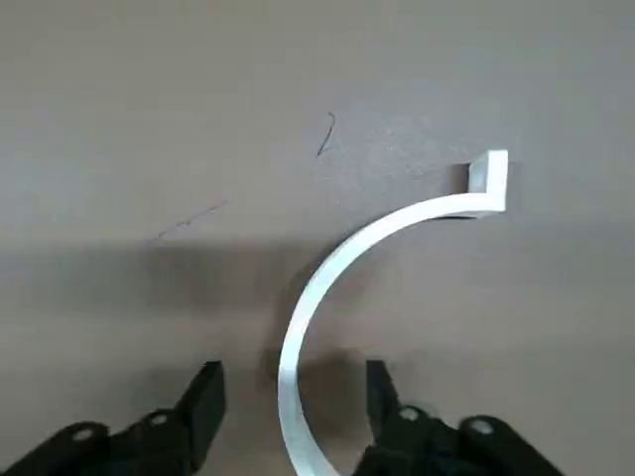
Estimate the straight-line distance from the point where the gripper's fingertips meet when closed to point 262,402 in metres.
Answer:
0.028

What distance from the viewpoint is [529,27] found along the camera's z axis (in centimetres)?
16.5

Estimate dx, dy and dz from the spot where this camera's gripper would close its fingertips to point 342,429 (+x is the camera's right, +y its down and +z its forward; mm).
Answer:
(19, 30, 15)

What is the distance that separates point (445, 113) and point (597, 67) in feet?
0.227

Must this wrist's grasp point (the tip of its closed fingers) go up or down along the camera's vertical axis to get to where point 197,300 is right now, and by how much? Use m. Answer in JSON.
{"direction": "up", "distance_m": 0.028}

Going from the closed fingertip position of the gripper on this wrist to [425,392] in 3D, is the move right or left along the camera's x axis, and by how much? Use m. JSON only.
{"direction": "right", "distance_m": 0.056}

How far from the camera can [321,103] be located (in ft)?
0.542

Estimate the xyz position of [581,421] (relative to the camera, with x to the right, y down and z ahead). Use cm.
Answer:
(11.8, 8.2, 17.1)

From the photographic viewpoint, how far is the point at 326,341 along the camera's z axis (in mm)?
169

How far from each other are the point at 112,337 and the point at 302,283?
8.6 centimetres

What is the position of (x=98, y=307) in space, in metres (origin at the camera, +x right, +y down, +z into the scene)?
(-0.096, 0.030, 0.167)

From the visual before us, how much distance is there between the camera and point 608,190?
168 millimetres

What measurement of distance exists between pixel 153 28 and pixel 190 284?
0.111 meters

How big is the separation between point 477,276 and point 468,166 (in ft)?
0.159

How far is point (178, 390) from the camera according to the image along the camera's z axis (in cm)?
16.9

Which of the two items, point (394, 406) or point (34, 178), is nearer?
point (394, 406)

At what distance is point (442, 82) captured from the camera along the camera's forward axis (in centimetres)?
16.6

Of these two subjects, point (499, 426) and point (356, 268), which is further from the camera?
point (356, 268)

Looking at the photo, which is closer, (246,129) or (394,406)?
(394,406)

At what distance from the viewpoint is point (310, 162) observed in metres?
0.166

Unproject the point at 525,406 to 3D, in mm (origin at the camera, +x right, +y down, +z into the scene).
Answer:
(92, 75, 171)

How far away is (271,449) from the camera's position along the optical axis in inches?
6.71

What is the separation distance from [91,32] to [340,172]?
12.2 cm

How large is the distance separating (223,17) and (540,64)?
0.454ft

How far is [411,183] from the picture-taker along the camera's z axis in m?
0.167
